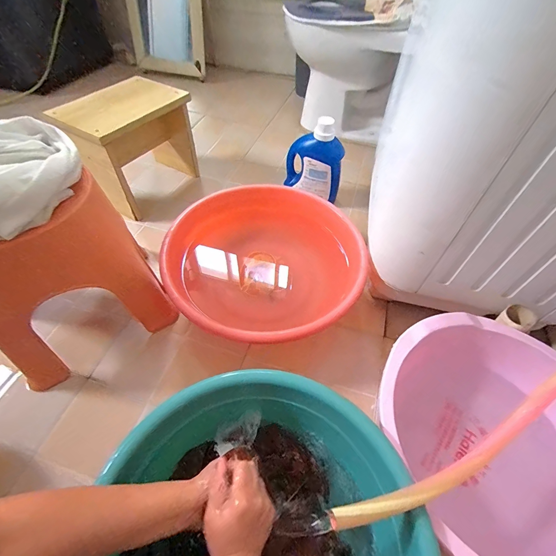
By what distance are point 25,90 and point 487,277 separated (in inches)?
78.47

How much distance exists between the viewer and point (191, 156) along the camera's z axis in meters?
1.164

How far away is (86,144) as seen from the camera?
77.3 centimetres

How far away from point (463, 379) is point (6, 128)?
0.899 metres

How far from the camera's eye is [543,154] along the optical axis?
391 mm

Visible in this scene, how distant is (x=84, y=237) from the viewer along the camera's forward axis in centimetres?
52.7

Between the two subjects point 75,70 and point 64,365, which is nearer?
point 64,365

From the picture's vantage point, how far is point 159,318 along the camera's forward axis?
80.4 cm

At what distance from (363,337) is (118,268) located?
23.59 inches

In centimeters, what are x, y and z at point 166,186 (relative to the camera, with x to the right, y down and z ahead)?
(-44.8, -36.8, 120.1)

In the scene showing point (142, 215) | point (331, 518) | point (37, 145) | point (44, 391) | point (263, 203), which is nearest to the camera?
point (331, 518)

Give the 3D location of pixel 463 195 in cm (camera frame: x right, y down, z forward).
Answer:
(29.8, -13.2, 47.8)

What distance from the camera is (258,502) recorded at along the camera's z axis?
14.07 inches

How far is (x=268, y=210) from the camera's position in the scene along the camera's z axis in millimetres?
817

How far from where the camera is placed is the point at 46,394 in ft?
2.041

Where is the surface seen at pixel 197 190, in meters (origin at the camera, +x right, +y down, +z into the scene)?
(-0.299, -0.327, 1.113)

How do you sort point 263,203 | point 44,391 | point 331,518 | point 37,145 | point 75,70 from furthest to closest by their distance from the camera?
point 75,70 → point 263,203 → point 44,391 → point 37,145 → point 331,518

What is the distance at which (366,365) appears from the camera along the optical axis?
28.79 inches

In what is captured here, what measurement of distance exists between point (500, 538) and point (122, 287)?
831 millimetres

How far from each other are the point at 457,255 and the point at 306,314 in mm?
374

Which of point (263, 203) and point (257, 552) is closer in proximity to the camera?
point (257, 552)

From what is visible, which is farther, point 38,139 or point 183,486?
point 38,139

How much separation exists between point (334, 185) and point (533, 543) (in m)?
0.905
